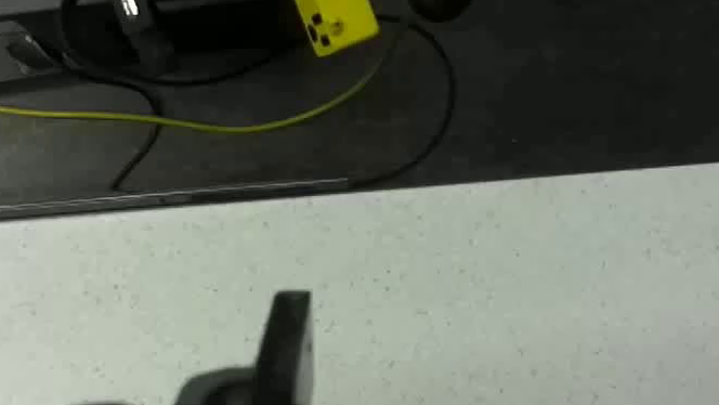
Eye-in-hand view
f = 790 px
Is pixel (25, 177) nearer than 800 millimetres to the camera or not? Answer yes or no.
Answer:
No.
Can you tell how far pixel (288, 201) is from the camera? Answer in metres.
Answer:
Around 0.423 metres.
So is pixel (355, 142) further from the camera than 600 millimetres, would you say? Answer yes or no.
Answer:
Yes.
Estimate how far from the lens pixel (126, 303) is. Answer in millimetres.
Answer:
Its depth is about 414 millimetres.
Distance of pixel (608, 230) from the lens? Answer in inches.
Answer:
Estimated at 17.6 inches.
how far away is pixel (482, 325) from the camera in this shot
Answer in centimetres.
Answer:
Estimated at 44.0 centimetres.
